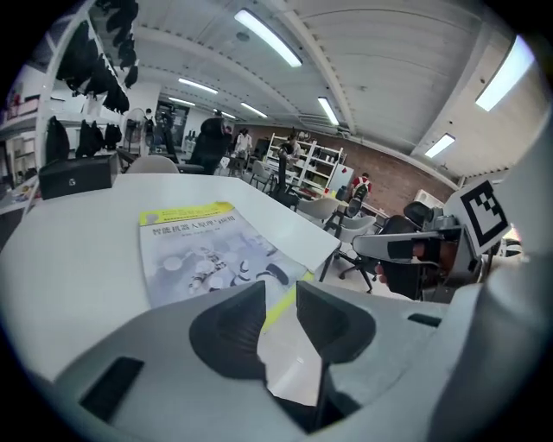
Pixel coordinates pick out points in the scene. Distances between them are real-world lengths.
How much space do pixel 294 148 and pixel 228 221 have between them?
1563 mm

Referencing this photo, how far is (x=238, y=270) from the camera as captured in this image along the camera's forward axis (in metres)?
0.166

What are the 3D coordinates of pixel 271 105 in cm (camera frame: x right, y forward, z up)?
(-22.8, 344.7, 362.8)

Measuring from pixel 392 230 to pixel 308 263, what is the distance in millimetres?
1001

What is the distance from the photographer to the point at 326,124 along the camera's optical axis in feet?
11.275

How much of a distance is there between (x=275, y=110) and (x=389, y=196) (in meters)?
4.554

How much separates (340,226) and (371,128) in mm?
3574

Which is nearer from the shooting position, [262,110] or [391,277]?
[391,277]

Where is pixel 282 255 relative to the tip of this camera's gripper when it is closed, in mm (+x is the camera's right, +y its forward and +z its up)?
(-2, 121, -17)

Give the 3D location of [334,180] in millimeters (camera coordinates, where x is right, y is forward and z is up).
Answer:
(1681, 3657, 1103)

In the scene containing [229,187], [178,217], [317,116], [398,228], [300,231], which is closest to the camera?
[178,217]

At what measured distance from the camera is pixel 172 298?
3.79 inches

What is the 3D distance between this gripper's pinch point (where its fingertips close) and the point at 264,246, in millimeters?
131

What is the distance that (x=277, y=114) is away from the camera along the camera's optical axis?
385.6 cm

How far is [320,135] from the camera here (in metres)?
3.895

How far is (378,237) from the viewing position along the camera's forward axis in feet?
0.413

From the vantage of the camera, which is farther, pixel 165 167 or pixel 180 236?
pixel 165 167

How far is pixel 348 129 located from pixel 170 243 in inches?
183.68

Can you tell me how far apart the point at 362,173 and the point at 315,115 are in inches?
89.41

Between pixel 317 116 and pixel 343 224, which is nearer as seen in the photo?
pixel 343 224

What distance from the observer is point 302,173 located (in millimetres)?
4104

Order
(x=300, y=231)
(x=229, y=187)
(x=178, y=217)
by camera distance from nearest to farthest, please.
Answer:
(x=178, y=217) < (x=300, y=231) < (x=229, y=187)

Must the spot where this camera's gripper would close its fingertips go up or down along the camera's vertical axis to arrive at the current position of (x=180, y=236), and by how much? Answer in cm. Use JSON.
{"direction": "up", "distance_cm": 2.4}

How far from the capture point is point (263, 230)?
0.295 m

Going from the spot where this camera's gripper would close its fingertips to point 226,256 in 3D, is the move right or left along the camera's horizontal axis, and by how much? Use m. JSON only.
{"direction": "left", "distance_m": 0.084}

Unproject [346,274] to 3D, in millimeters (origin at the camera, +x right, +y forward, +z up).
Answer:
(790, 1358, -678)

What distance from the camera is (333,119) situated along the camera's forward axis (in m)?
2.652
